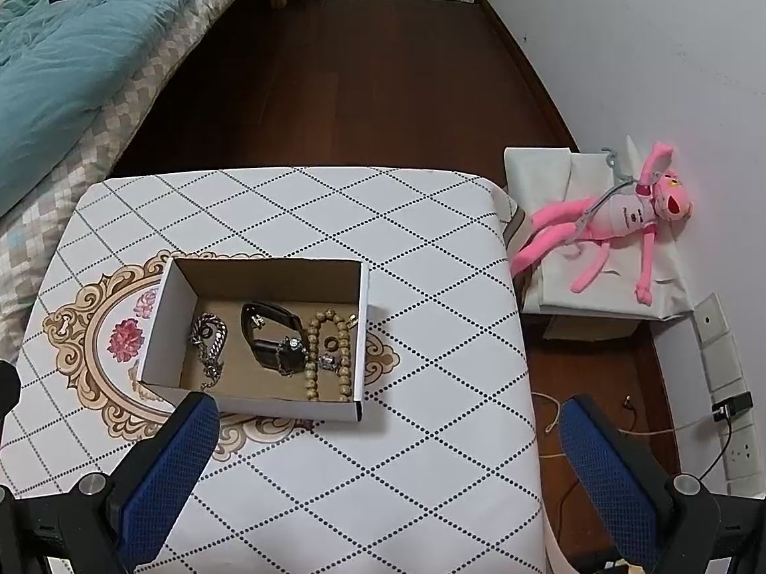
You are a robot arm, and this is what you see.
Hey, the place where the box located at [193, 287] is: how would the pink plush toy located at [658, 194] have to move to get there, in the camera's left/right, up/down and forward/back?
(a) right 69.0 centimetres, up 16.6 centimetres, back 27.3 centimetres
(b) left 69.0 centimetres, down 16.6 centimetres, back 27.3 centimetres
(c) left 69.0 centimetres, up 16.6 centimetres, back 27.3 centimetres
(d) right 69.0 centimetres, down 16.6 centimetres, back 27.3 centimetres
b
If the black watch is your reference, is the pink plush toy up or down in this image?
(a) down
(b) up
b
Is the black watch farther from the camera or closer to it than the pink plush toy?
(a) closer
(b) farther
a
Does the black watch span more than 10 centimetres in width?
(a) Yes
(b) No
b
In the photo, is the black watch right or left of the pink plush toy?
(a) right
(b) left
b
